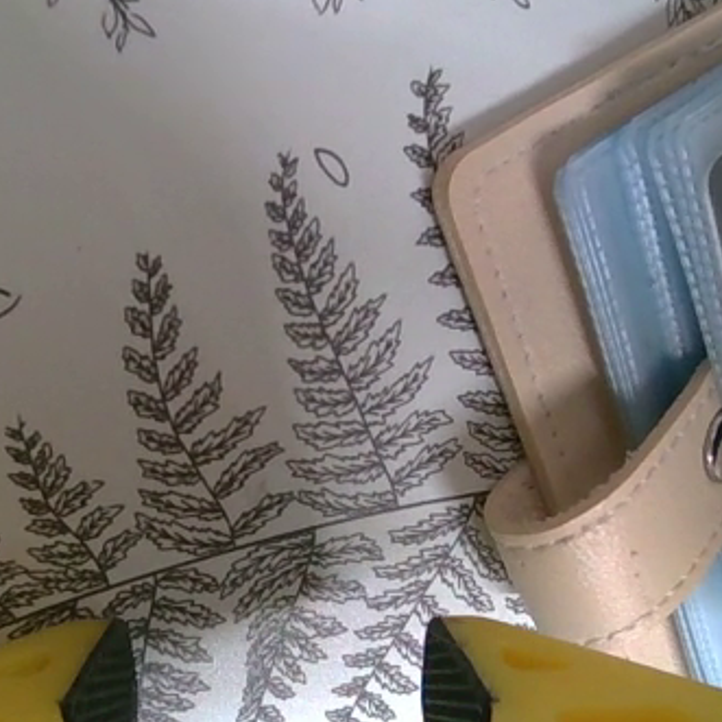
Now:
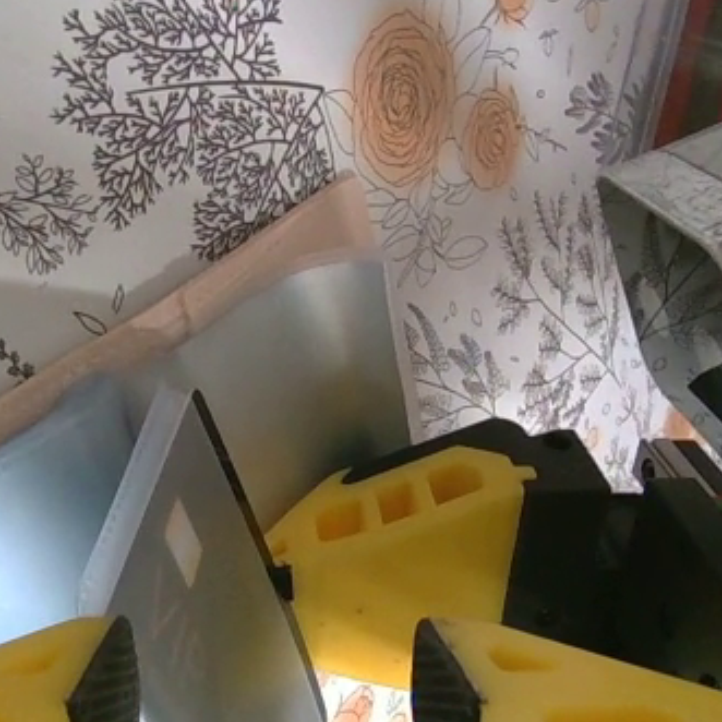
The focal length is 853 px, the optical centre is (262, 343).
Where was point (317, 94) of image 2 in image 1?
out of view
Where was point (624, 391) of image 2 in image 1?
out of view
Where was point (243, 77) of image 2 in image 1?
out of view
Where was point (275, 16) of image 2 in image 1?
out of view
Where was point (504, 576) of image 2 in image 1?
out of view
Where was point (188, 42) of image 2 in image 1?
out of view
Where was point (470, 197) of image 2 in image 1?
out of view
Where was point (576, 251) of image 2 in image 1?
out of view
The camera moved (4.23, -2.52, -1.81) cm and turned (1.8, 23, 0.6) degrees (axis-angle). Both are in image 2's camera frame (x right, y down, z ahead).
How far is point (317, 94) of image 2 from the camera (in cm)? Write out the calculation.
Match in image 1: out of view, so can't triangulate
Depth by eye ≈ 17.6 cm
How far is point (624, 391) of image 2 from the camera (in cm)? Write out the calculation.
Match in image 1: out of view, so can't triangulate
Depth by eye ≈ 32.9 cm
